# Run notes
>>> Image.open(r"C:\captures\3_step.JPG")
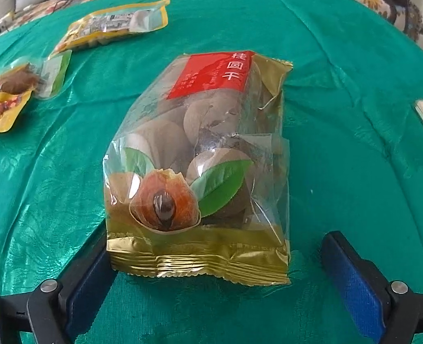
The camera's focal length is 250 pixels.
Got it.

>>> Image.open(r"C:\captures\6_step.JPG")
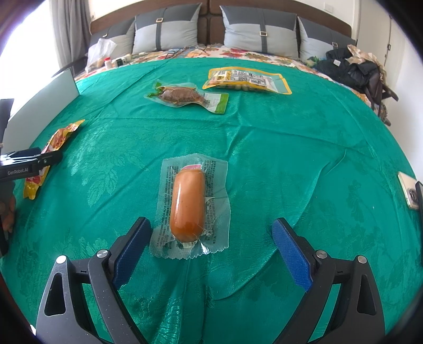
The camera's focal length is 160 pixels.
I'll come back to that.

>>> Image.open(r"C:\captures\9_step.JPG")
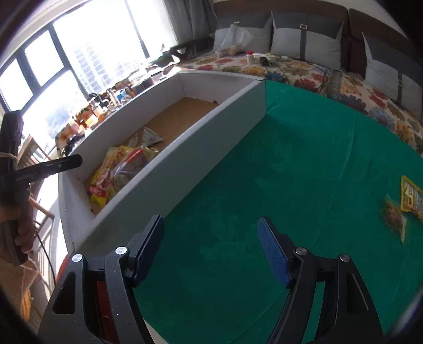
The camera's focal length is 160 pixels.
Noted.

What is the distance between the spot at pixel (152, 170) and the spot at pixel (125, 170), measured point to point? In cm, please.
approximately 17.0 cm
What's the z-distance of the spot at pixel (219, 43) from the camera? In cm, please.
approximately 113.7 cm
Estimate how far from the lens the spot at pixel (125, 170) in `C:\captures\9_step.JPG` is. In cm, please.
approximately 33.5 cm
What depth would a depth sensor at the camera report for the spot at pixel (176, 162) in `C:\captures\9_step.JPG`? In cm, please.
approximately 23.3 cm
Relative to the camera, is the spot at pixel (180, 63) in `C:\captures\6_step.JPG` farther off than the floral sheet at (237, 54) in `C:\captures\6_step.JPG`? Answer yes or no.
no
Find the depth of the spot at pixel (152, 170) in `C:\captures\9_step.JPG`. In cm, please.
approximately 20.9 cm
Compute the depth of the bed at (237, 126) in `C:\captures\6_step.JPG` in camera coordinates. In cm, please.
approximately 18.9 cm
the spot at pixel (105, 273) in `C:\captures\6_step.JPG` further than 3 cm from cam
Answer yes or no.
yes
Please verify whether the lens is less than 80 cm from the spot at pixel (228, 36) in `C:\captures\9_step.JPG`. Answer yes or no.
no
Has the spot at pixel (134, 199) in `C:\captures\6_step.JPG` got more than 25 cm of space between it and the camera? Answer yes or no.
no
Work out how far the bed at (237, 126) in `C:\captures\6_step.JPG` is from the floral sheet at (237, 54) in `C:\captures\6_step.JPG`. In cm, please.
approximately 91.3 cm
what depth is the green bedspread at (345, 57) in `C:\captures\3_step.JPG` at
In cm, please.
approximately 21.5 cm
